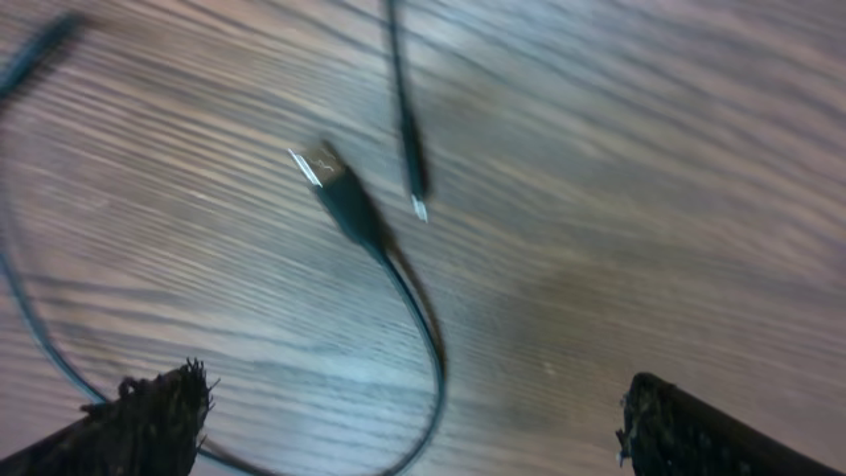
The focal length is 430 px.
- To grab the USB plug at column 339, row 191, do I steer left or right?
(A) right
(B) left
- (B)
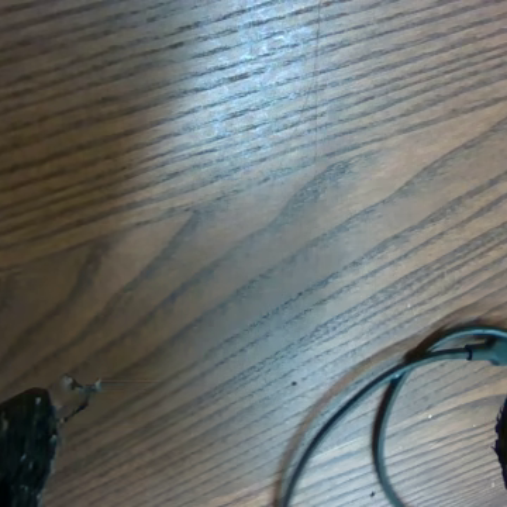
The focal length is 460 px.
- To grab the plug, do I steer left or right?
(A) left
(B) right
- (B)
